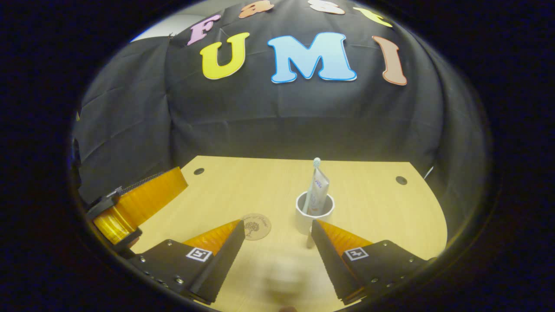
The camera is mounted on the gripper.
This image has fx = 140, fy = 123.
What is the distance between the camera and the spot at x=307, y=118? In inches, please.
21.9in, roughly.

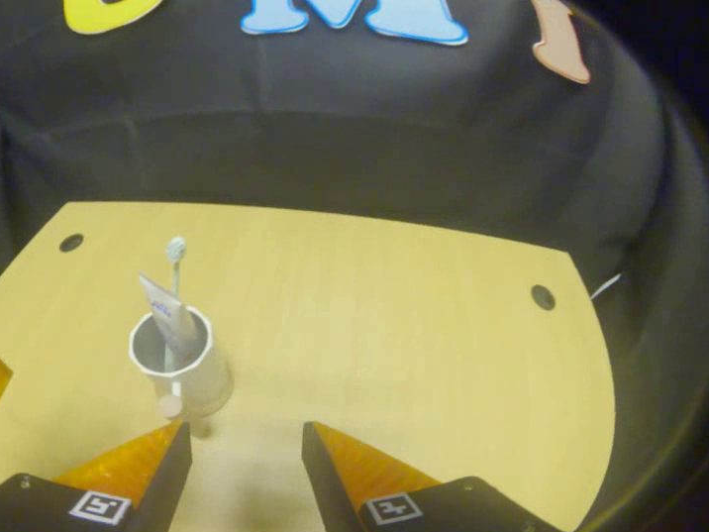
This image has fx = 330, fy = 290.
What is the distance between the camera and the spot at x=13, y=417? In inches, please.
7.0in, roughly.

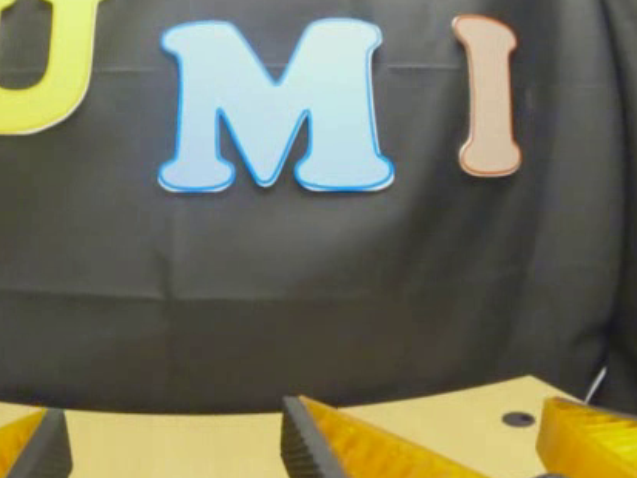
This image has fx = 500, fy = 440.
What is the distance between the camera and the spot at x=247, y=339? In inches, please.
25.3in, roughly.

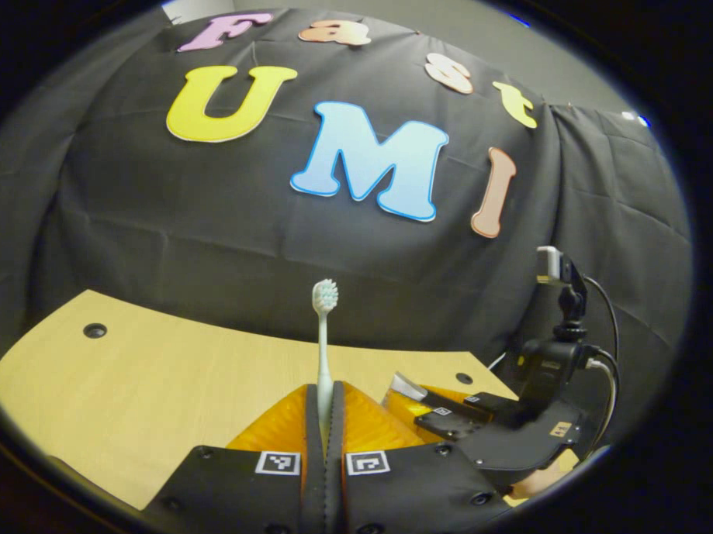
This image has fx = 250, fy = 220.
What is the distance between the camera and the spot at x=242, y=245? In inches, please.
23.6in, roughly.

